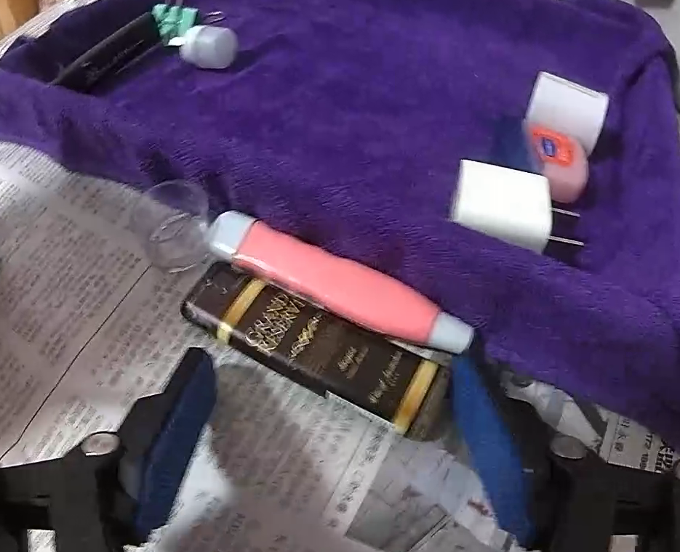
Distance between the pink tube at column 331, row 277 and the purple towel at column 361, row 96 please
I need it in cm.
Looks like 10.7 cm.
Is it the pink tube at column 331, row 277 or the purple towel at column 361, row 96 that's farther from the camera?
The purple towel is the farther one.
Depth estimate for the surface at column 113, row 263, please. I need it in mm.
Depth: 150 mm.
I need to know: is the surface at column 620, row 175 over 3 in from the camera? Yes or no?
yes
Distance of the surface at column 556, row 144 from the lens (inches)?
Estimated at 5.8 in.
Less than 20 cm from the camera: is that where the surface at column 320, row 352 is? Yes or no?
yes
